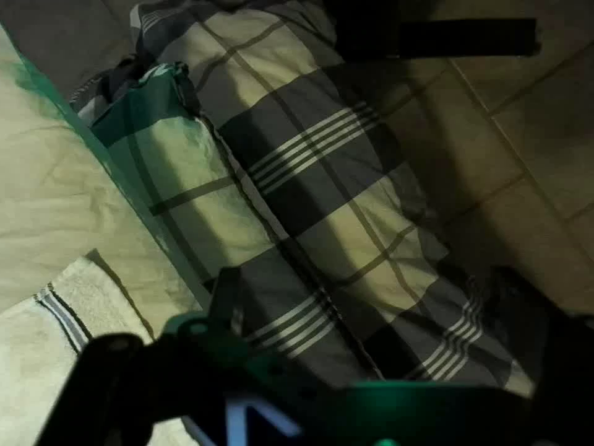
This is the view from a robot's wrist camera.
Prompt: Let me know the depth of the spot at pixel column 552, row 176. Measure in inches.
Response: 40.7

Prompt: How far is the spot at pixel column 572, row 269 from the spot at pixel column 287, row 375 in inches?
Response: 45.0

Prompt: Can you tell how far the spot at pixel column 372, row 167 is from the camera in inches?
Response: 22.4

Prompt: Please report the distance between the lens and the spot at pixel column 572, row 269. Measure in inches.
Response: 41.2

Prompt: Less than 20 inches between the lens and the spot at pixel column 17, row 227?
Response: yes

Prompt: Can you tell me which is farther away, the spot at pixel column 287, row 375 or the spot at pixel column 411, row 151?
Response: spot at pixel column 411, row 151

Prompt: How distant is the spot at pixel column 372, row 167 from the spot at pixel column 552, row 176 in inches?
Response: 26.1

Prompt: Depth estimate for the spot at pixel column 475, row 225, please. Measure in inches.
Response: 42.5

